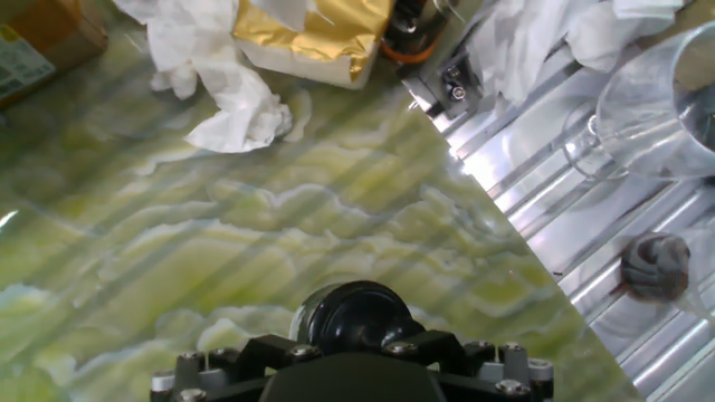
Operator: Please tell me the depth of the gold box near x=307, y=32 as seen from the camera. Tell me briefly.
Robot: Approximately 33.0cm.
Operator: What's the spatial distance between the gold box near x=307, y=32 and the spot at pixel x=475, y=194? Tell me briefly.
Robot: Estimated: 17.2cm.
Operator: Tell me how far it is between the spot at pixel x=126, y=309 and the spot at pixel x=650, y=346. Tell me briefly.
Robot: roughly 39.3cm
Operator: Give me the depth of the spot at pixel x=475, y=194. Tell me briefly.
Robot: I'd say 38.7cm.
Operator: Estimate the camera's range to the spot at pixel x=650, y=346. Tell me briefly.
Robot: Roughly 39.0cm.
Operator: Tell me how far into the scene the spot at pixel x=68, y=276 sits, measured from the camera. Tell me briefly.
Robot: Somewhere near 36.2cm.
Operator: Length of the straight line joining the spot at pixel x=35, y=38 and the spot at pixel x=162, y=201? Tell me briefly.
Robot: About 13.0cm.
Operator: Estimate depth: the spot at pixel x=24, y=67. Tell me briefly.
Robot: That's 33.6cm.
